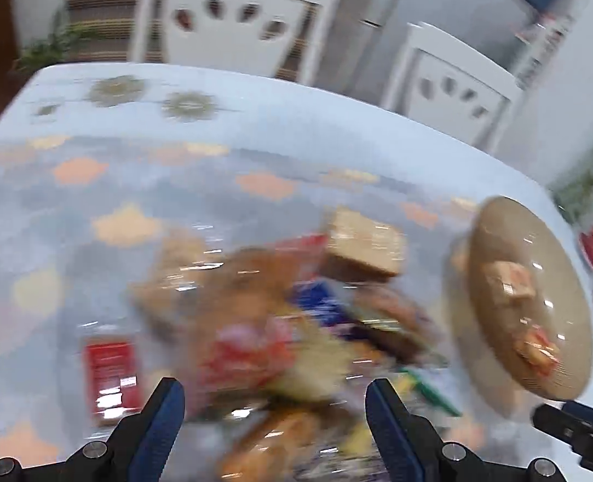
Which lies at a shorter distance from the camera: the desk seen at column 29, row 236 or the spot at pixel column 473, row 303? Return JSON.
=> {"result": "desk seen at column 29, row 236"}
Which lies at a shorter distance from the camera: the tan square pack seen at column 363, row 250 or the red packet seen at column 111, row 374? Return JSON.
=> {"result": "red packet"}
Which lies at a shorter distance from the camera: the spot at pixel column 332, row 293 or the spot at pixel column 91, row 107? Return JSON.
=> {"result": "spot at pixel column 332, row 293"}
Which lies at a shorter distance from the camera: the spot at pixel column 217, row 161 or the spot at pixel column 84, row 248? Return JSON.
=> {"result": "spot at pixel column 84, row 248"}
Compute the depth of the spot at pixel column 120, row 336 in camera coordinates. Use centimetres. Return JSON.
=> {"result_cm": 22.1}
